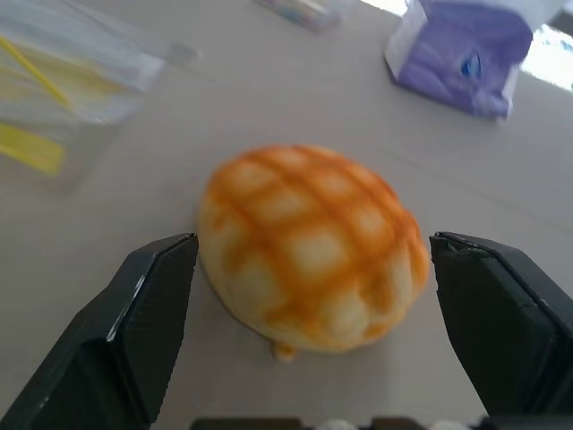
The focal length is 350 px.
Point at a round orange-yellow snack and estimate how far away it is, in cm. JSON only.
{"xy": [313, 250], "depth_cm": 11.3}
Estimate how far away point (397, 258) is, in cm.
12.4
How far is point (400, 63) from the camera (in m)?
0.33
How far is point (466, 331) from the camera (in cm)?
8.0
